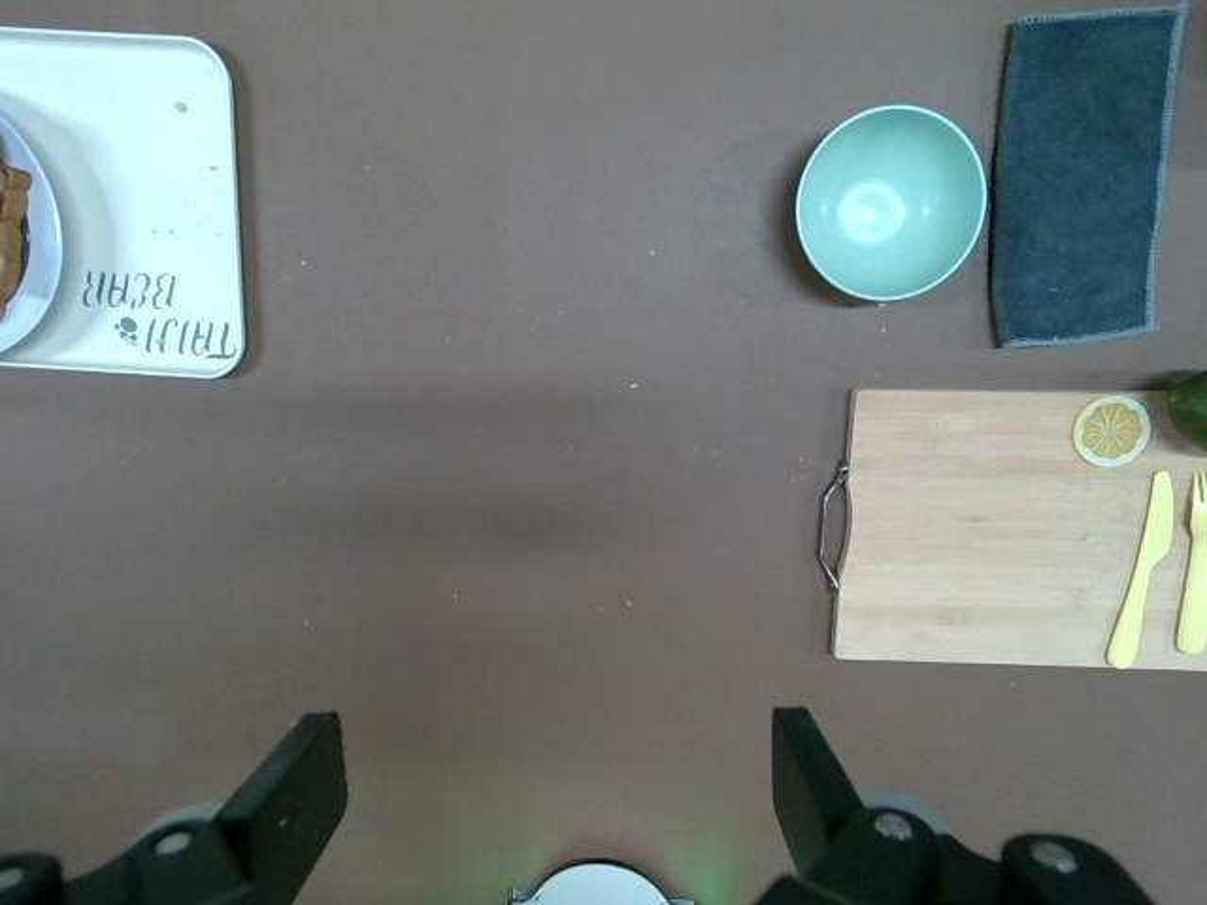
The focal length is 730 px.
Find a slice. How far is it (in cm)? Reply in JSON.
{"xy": [1113, 428], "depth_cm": 58.2}
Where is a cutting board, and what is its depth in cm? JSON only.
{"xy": [991, 555], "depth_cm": 61.2}
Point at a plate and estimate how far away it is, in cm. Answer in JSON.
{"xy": [27, 310], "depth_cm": 62.1}
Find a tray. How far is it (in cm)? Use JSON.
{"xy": [123, 117], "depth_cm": 58.7}
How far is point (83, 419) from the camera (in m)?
0.645
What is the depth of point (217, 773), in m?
0.717
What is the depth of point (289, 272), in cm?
60.6
